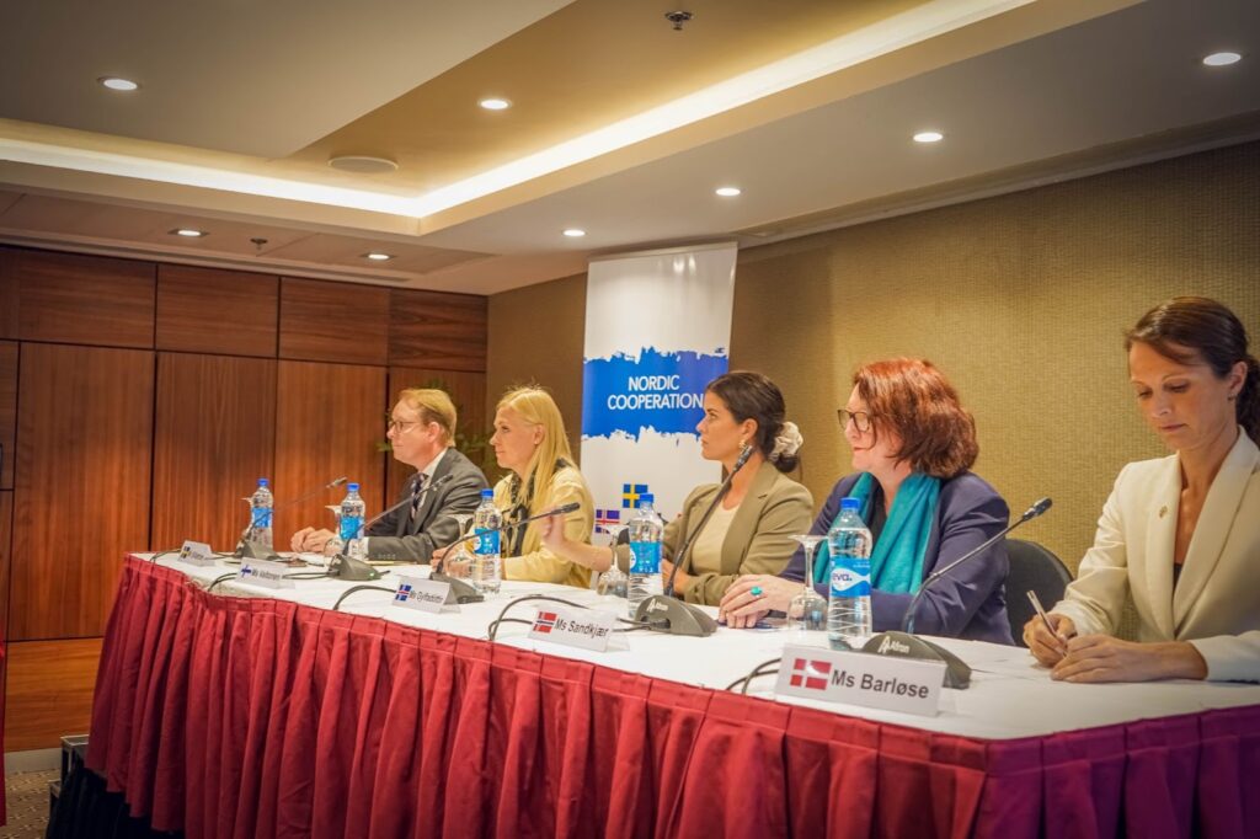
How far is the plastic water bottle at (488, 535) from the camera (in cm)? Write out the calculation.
Endpoints: (487, 488), (486, 594)
Actual size ~ 28.9 cm
Size in pixels = sqrt((487 - 486)**2 + (594 - 488)**2) = 106 px
Focal length ~ 1160 px
Distance from the camera = focal length * actual size / size in pixels = 1160 * 28.9 / 106 = 316.3 cm
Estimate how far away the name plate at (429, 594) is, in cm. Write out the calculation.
Endpoints: (394, 592), (458, 605)
Actual size ~ 14.6 cm
Size in pixels = sqrt((458 - 394)**2 + (605 - 592)**2) = 65 px
Distance from the camera = focal length * actual size / size in pixels = 1160 * 14.6 / 65 = 260.6 cm
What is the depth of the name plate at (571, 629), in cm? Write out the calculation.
Endpoints: (533, 621), (613, 633)
Actual size ~ 14.1 cm
Size in pixels = sqrt((613 - 533)**2 + (633 - 621)**2) = 81 px
Distance from the camera = focal length * actual size / size in pixels = 1160 * 14.1 / 81 = 201.9 cm
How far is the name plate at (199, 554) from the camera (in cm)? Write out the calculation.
Endpoints: (178, 551), (216, 557)
Actual size ~ 12.5 cm
Size in pixels = sqrt((216 - 178)**2 + (557 - 551)**2) = 38 px
Distance from the camera = focal length * actual size / size in pixels = 1160 * 12.5 / 38 = 381.6 cm
